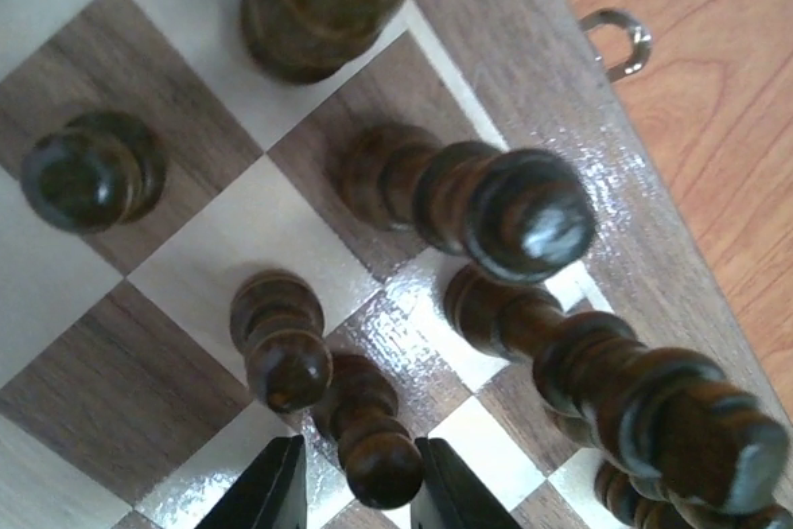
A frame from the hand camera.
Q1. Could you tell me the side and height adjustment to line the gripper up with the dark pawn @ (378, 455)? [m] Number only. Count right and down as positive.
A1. [0.002, -0.017]

